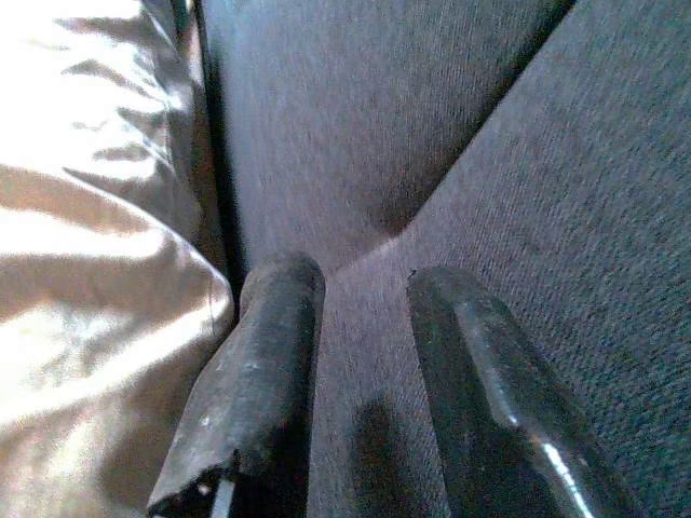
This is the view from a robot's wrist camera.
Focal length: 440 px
lens-to-pixel (401, 200) distance ... 173 millimetres
pixel (282, 259) depth ... 90 millimetres
proximity winner pixel (298, 27) vs pixel (42, 400) ... Pixel (42, 400)
farther from viewpoint pixel (544, 315) vs pixel (395, 398) ... Pixel (395, 398)
range to pixel (614, 30) ... 106 millimetres
